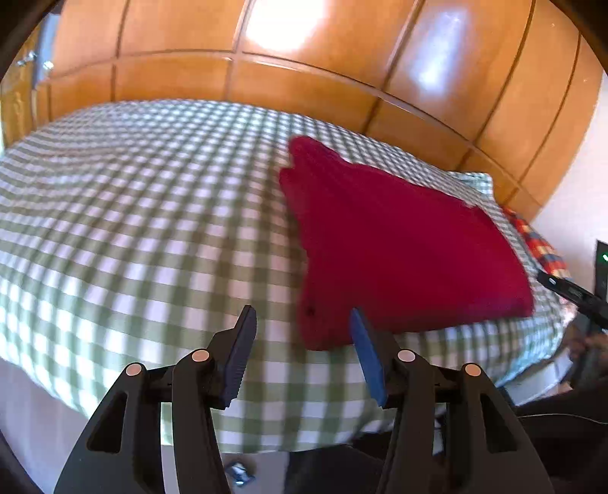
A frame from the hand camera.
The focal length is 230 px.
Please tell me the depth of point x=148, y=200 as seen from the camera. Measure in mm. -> 202 mm.
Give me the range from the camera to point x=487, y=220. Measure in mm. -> 362 mm.
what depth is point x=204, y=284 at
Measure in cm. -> 16.5 cm.
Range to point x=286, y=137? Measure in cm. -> 38.3 cm.
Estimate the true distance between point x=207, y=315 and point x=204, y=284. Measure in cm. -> 2.6 cm.
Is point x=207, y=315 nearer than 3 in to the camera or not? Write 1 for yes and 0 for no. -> 0
